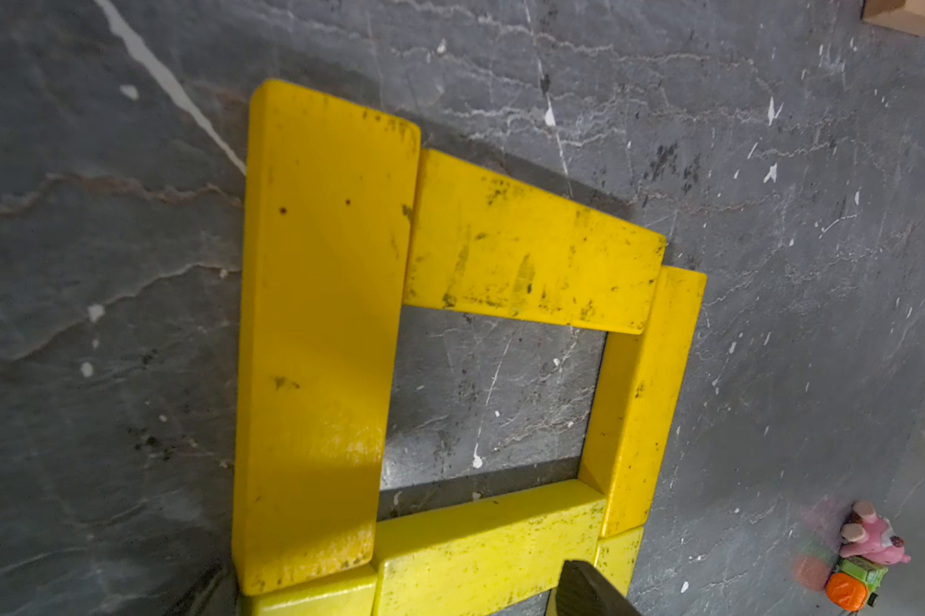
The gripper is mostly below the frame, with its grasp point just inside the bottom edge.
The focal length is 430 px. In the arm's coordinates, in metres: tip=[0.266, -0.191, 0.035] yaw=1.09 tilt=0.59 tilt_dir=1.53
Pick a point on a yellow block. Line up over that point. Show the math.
Yellow block: pixel (332, 153)
Where the gripper would land: (379, 568)
Gap right in the picture ≈ -0.011 m
Gap up in the picture ≈ 0.086 m
Picture right, in the arm's axes = (cos(yaw), sin(yaw)) = (cos(1.09), sin(1.09)) = (0.462, 0.887)
Picture up, in the arm's axes = (-sin(yaw), cos(yaw)) = (-0.887, 0.462)
Move = gap right * picture right + gap up * picture up = -0.011 * (0.462, 0.887) + 0.086 * (-0.887, 0.462) = (-0.081, 0.030) m
Goal = tip + move = (0.266, -0.191) + (-0.081, 0.030) = (0.185, -0.161) m
Length of the move = sqrt((-0.081)^2 + 0.030^2) = 0.086 m
Lined up to begin with (within 0.02 m)? 0.086 >= 0.02, so no
